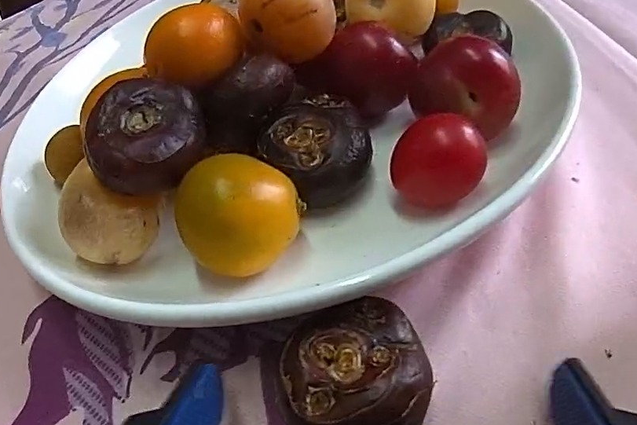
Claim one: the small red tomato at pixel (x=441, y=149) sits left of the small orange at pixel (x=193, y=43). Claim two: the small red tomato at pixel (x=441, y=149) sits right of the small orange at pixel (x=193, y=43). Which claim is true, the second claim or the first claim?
The second claim

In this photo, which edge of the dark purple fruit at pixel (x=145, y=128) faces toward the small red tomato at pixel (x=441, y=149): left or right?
Right

